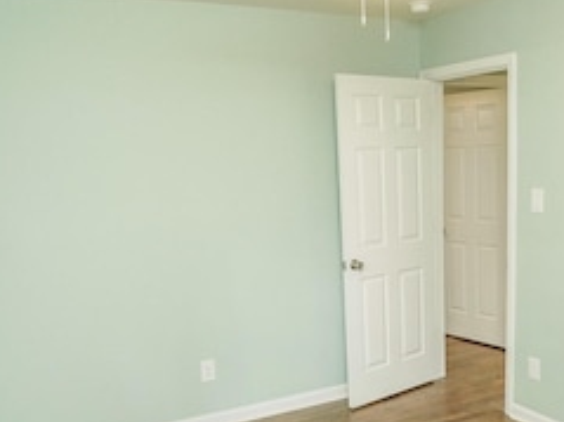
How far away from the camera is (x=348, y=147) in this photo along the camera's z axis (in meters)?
4.00

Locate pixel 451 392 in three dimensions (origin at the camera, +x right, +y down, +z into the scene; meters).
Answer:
(1.16, 1.23, 4.21)

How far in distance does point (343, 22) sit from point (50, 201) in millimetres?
2007

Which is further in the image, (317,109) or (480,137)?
(480,137)

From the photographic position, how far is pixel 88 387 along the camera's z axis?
11.9 ft

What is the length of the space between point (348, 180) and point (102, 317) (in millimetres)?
1585

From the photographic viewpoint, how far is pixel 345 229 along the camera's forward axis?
4.01 meters

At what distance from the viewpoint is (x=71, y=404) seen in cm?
361

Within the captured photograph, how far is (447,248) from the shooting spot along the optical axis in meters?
5.78

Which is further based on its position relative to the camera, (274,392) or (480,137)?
(480,137)

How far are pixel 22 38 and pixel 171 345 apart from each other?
1.70 metres

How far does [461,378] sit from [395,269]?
1.03 m

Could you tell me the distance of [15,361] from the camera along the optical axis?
3.51 meters

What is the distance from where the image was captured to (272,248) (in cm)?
406

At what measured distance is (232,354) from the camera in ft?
13.0

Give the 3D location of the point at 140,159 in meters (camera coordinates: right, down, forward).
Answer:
(-0.72, -0.25, 3.74)

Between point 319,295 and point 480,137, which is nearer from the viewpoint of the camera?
point 319,295

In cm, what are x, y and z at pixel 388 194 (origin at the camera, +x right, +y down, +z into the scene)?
(70, -9, 416)

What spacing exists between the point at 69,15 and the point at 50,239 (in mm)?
1107

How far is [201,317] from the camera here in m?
3.89

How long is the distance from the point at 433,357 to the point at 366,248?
999mm
